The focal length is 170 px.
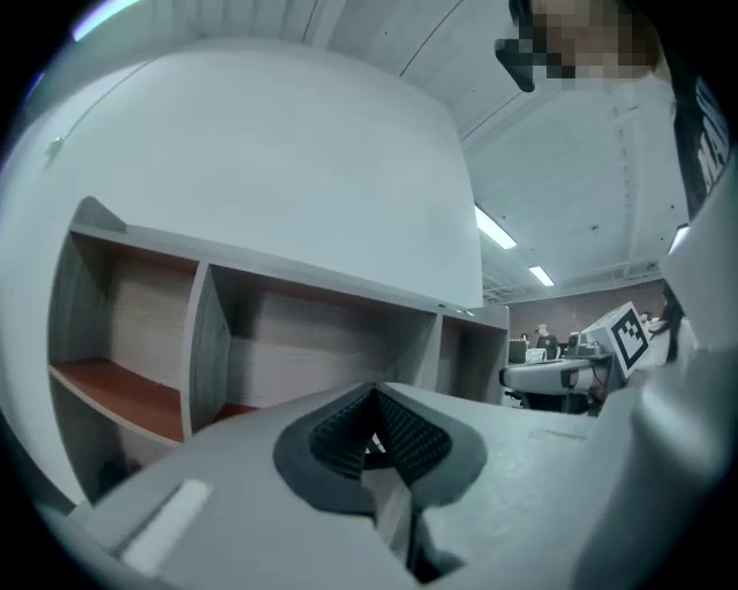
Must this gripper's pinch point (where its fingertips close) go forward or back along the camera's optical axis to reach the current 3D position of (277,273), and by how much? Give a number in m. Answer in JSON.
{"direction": "forward", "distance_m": 0.057}

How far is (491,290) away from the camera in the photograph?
386.7 centimetres

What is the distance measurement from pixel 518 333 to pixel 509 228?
302.0 centimetres

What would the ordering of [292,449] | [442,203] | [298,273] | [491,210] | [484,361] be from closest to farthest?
[292,449], [298,273], [484,361], [442,203], [491,210]

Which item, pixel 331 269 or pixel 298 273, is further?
pixel 331 269

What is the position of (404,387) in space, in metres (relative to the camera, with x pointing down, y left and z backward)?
(0.060, -0.023, -0.106)

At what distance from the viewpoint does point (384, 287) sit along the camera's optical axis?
35.6 cm

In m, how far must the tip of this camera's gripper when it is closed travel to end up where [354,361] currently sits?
0.226

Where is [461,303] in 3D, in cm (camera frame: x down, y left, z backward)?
(1.9, -26.4, -46.6)

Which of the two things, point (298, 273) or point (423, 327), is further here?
point (423, 327)

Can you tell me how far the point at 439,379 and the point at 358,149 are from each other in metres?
0.648

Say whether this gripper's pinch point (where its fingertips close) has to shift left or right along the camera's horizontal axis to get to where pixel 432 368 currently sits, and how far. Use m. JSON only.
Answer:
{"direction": "right", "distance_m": 0.085}

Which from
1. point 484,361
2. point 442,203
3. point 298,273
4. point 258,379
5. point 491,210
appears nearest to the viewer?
point 298,273

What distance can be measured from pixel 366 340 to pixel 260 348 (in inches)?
7.61

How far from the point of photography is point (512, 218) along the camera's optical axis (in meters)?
1.783

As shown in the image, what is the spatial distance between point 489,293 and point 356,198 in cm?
474.5

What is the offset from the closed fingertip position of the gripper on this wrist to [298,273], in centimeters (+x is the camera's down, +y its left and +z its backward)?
(-7.9, 8.5, -6.6)

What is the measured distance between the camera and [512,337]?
143.57 inches

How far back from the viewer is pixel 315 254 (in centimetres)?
30.9

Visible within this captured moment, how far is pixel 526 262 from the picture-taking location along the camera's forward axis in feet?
8.588

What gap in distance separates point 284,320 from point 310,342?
0.196 feet

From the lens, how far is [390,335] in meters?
0.359

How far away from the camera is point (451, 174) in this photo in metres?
0.560

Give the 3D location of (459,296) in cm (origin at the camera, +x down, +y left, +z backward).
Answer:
(-0.1, -25.6, -46.5)

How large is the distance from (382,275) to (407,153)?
44.9cm

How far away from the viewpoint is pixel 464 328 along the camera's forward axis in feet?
1.391

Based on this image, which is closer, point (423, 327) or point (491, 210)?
point (423, 327)
